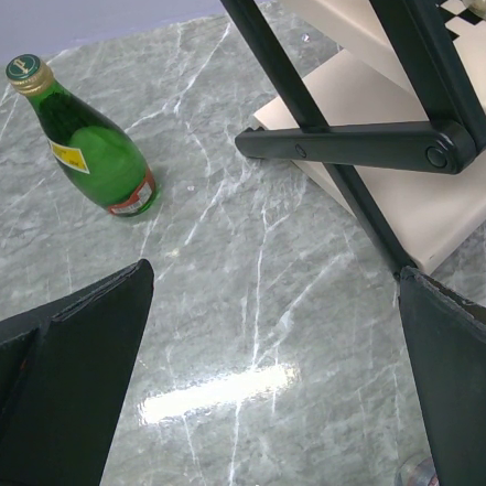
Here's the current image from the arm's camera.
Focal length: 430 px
Q: Is the list [the green bottle near <96, 154>, the bottom tier] already sorted by image x from smallest to largest, with x growing rightward?
A: yes
Q: If you listed the objects in the order a Hebrew reader scans a line, which comes first, the green bottle near <96, 154> or the bottom tier?
A: the bottom tier
